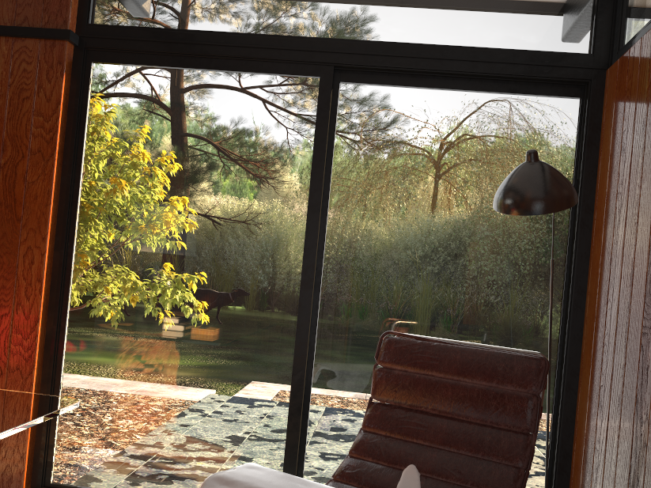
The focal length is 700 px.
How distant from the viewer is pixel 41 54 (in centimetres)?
294

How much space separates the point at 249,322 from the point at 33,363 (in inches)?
35.8

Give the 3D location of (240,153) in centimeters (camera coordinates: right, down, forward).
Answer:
(-36, -38, 293)

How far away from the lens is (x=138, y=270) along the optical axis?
9.65ft

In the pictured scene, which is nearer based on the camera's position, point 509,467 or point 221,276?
point 509,467

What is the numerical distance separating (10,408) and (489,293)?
183 cm

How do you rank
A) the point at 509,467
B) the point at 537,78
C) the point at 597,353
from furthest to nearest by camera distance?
the point at 537,78, the point at 597,353, the point at 509,467

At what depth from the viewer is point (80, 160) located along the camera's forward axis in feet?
9.78

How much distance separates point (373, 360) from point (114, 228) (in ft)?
4.01

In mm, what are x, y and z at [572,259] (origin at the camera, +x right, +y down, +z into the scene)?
(980, 63, 2798)

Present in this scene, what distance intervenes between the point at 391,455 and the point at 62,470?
1525mm

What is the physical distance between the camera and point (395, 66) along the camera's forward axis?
9.42 ft

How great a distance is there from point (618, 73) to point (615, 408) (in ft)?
4.03

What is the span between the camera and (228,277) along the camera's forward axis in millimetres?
2907

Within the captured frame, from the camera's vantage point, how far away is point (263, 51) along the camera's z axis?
2922 millimetres

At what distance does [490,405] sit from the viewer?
2.16 m

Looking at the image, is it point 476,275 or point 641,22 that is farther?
point 476,275

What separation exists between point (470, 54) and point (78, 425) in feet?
7.31

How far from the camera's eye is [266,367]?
9.43ft

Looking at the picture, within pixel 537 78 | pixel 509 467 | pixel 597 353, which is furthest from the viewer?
pixel 537 78

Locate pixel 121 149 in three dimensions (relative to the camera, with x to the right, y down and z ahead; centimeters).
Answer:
(-86, -40, 297)

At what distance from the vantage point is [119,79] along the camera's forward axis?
2988 millimetres

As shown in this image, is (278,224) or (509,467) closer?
(509,467)
